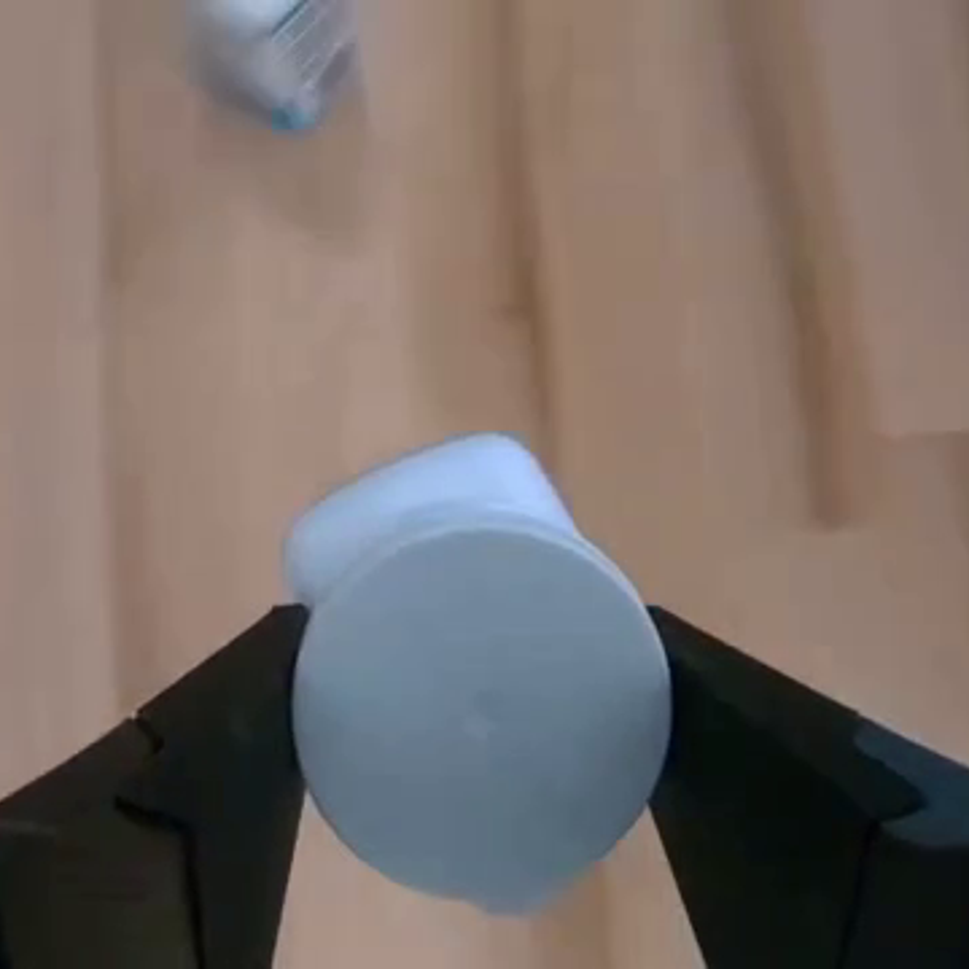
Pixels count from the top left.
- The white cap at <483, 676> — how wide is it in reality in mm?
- Approx. 39 millimetres.
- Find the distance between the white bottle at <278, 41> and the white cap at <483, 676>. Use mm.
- Approx. 214 millimetres.
